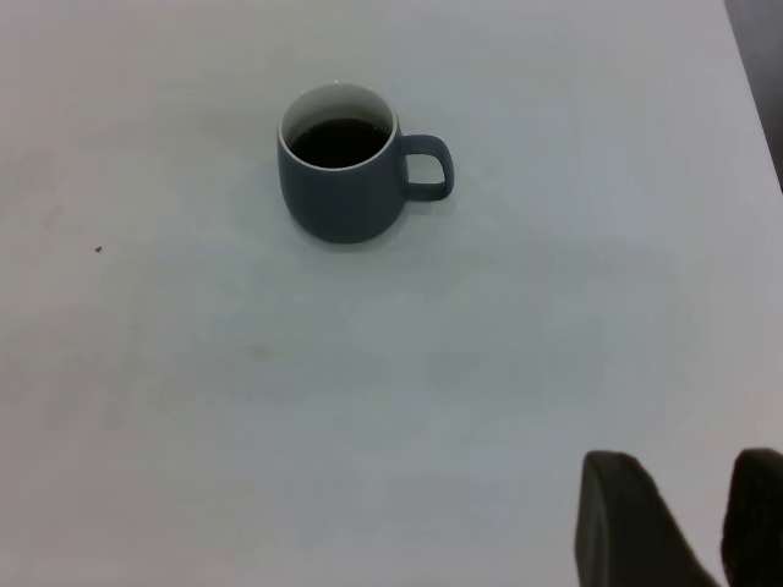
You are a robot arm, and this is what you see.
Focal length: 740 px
the cup aperture needed = 9.9 cm.
